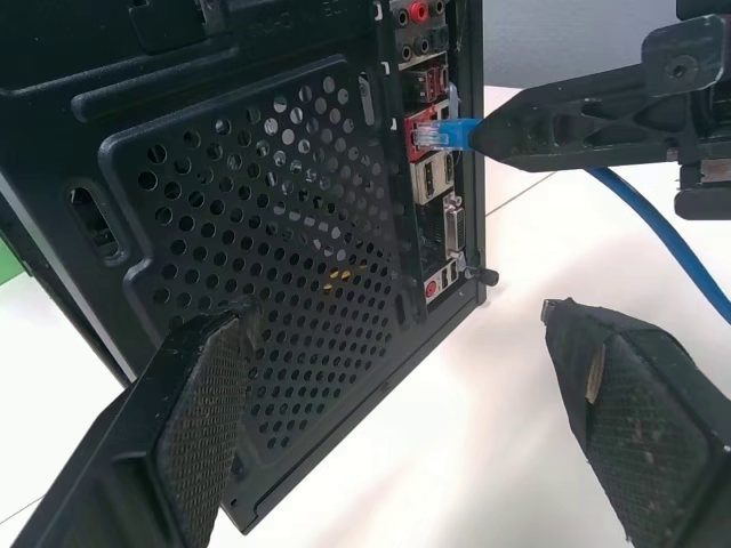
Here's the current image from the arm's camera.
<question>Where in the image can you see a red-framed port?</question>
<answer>(416, 120)</answer>
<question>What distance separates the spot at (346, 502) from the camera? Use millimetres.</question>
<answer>About 198 millimetres.</answer>
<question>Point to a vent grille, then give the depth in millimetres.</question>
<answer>(268, 252), 153 millimetres</answer>
